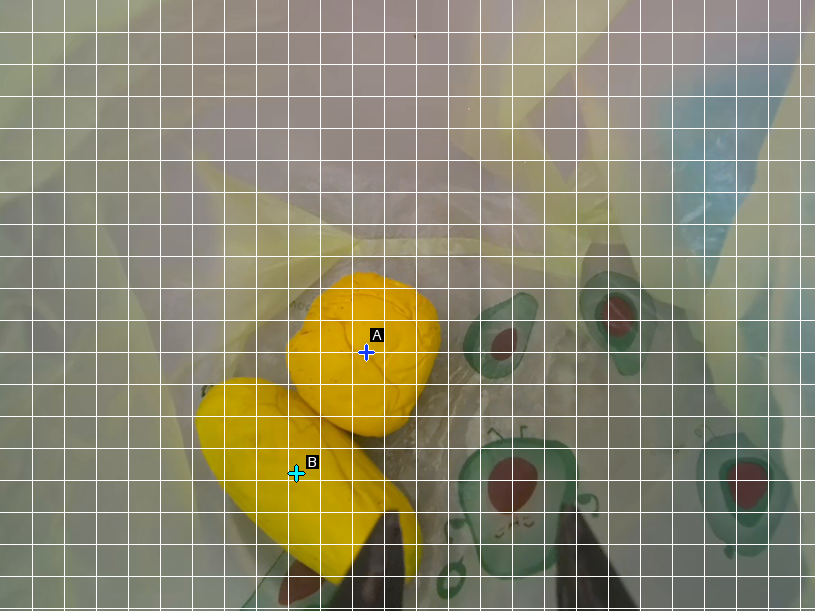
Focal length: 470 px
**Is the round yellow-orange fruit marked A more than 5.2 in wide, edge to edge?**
No

